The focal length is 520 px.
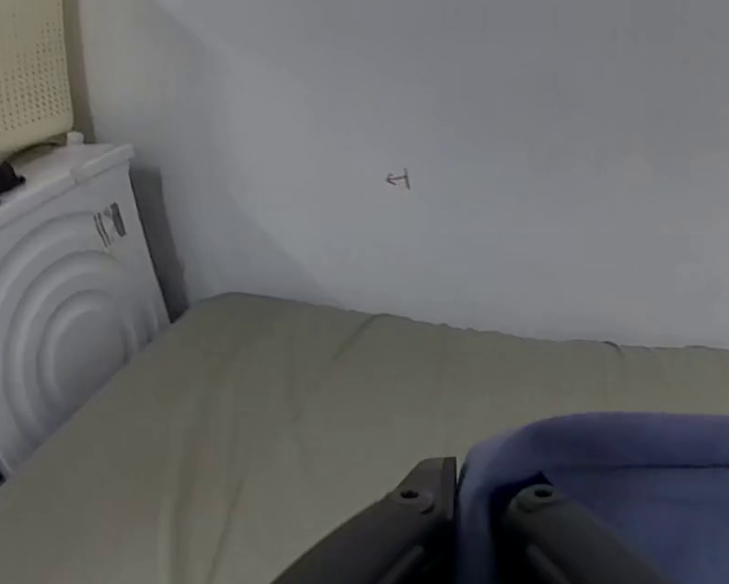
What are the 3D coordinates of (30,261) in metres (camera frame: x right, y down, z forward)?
(-0.633, -0.040, 0.874)

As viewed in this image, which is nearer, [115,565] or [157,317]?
[115,565]

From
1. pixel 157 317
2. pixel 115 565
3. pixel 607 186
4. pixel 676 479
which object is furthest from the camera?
pixel 157 317

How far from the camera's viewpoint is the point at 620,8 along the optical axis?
0.666 m

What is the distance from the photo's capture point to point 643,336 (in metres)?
0.924

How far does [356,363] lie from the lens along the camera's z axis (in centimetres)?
91.6

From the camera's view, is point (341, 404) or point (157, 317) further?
point (157, 317)

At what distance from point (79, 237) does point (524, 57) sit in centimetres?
91.4

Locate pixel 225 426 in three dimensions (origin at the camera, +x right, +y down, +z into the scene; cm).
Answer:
(-22.3, 21.2, 80.4)

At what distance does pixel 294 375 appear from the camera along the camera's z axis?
90.3cm

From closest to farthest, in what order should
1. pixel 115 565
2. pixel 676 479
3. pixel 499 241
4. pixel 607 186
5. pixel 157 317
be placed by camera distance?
pixel 676 479
pixel 115 565
pixel 607 186
pixel 499 241
pixel 157 317

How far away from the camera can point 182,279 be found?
54.07 inches

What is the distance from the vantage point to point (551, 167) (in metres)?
0.842

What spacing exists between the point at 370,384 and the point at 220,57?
71.9cm

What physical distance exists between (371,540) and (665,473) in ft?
0.326

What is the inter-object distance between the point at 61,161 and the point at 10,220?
258mm

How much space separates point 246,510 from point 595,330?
2.346 ft

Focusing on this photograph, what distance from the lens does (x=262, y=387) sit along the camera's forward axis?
88.1cm

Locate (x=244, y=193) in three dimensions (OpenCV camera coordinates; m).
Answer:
(-0.272, -0.212, 1.144)

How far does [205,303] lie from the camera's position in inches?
44.60

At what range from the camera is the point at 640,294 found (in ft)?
2.909

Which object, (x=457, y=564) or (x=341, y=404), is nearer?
(x=457, y=564)

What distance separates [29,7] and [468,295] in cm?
118.0
